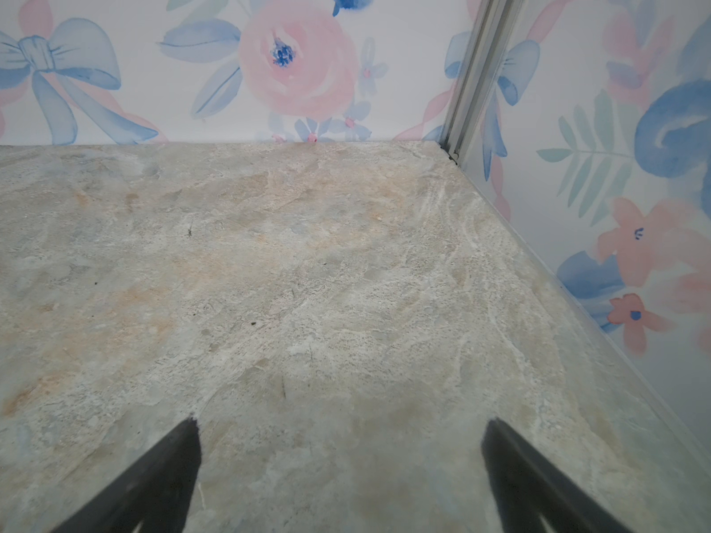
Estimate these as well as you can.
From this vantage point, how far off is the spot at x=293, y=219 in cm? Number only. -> 28.9
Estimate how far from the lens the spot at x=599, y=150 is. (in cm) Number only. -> 29.0
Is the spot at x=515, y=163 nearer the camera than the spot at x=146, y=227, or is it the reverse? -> spot at x=146, y=227
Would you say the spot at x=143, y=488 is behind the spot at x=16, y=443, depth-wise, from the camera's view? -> no
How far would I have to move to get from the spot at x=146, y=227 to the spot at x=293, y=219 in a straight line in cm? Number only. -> 12.8
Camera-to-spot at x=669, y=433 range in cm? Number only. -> 19.5
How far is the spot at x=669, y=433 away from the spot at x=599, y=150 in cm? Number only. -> 22.4
